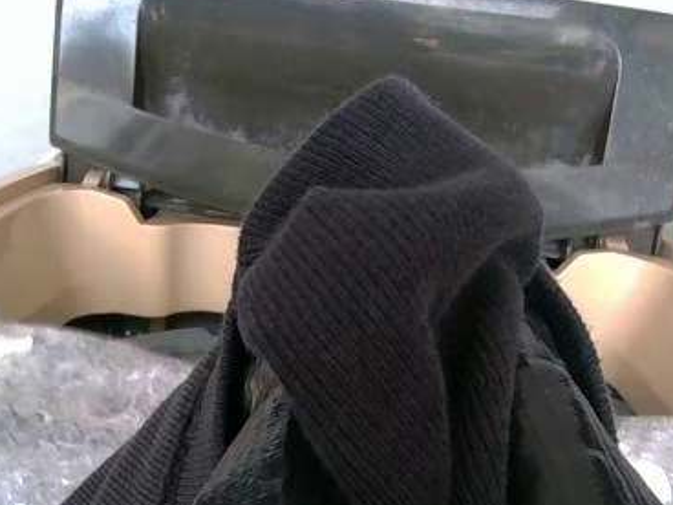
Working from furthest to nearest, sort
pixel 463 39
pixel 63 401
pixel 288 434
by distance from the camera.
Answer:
1. pixel 463 39
2. pixel 63 401
3. pixel 288 434

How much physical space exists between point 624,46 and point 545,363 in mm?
481

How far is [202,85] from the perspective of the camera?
1.684 ft

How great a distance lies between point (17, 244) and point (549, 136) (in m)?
0.352

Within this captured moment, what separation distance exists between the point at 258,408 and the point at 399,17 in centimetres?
46.8

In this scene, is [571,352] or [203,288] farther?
[203,288]

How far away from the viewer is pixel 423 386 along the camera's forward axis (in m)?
0.060

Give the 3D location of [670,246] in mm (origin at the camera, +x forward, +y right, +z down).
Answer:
(509, 230, -4)

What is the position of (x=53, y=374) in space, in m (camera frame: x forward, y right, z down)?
(0.241, -0.092, 0.040)

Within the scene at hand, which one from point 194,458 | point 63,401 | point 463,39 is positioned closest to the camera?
point 194,458

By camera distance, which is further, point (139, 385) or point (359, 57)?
point (359, 57)

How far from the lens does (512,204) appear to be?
0.254ft

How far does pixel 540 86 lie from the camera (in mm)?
504

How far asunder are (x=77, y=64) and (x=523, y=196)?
48.5 cm

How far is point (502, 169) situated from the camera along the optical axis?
0.081 metres

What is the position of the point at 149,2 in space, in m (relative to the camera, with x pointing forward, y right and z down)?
(0.503, -0.125, -0.166)

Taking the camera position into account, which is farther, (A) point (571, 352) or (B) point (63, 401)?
(B) point (63, 401)

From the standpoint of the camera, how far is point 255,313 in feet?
0.206

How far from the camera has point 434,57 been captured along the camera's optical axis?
19.90 inches

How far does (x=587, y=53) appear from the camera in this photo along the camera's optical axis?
49.9 centimetres

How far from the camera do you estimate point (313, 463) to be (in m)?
0.059

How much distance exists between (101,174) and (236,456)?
0.492m

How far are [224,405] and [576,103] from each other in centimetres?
47.0
